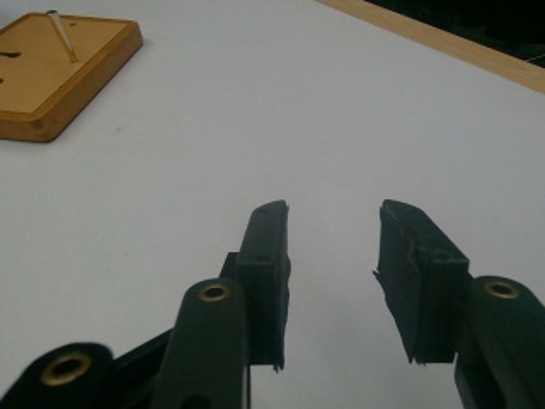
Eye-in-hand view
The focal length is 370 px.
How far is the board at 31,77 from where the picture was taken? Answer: 313 millimeters.
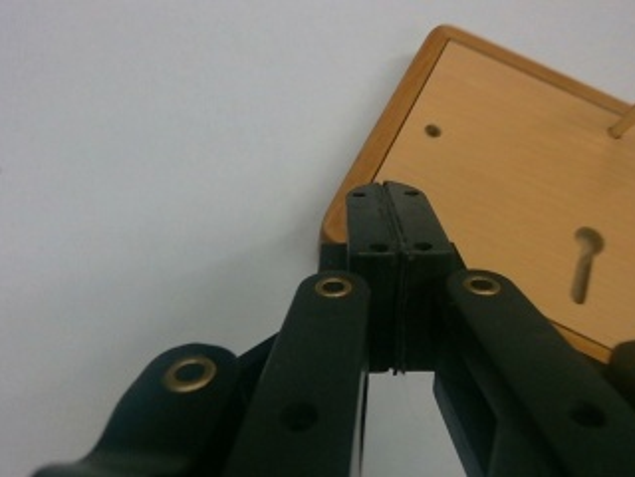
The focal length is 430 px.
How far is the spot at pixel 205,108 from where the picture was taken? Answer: 180 millimeters.
